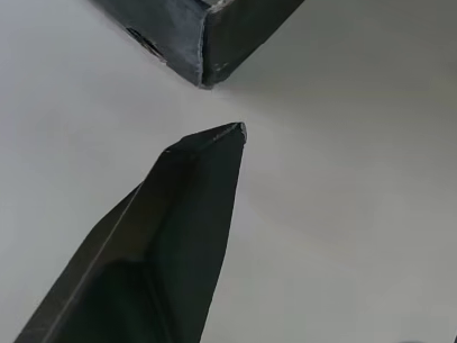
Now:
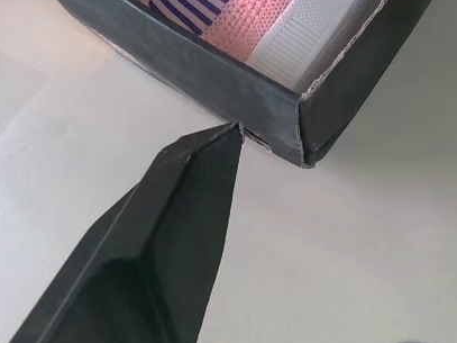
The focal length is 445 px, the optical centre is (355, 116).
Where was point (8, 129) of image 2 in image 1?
out of view
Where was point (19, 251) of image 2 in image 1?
out of view
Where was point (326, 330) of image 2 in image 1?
hidden
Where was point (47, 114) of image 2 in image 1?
out of view
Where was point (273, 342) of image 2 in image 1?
hidden
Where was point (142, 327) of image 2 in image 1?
on the gripper
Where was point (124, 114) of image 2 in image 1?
out of view
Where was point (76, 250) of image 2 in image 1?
on the gripper
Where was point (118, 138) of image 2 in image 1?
out of view
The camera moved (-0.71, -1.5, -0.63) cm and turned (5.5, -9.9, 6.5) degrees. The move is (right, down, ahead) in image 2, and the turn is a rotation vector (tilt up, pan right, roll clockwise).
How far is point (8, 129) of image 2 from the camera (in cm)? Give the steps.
In image 1: out of view, so can't triangulate
Depth ~ 19.5 cm
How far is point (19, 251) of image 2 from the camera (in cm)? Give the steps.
In image 1: out of view, so can't triangulate
Depth ~ 17.9 cm
